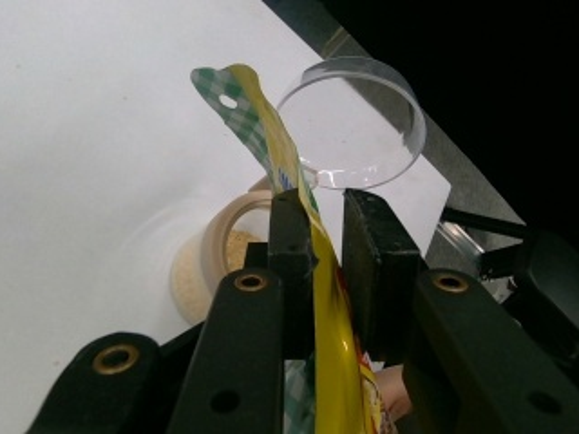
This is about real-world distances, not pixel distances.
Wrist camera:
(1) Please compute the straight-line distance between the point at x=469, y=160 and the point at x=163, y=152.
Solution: I'd say 143.6 centimetres.
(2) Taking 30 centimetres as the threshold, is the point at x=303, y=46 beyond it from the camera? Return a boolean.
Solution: True
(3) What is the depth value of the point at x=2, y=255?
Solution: 23.9 centimetres or so.
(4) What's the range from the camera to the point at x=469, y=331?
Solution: Looks like 6.1 centimetres.
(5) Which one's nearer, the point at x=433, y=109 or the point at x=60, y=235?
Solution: Looks like the point at x=60, y=235.
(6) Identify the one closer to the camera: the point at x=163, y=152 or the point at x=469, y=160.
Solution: The point at x=163, y=152 is nearer.
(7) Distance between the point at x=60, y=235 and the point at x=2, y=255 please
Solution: About 3.4 centimetres, straight-line.
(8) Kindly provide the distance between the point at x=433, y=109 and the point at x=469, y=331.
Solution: About 137.8 centimetres apart.
